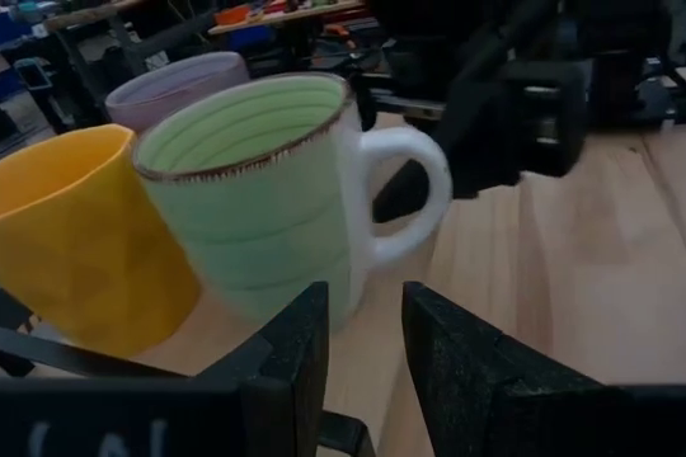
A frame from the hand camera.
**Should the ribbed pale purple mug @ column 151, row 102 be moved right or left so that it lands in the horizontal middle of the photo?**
right

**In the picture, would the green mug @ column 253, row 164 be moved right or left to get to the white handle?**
right

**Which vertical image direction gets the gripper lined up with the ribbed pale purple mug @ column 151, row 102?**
up

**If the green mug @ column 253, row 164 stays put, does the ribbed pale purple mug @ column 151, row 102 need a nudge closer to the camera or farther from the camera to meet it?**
closer

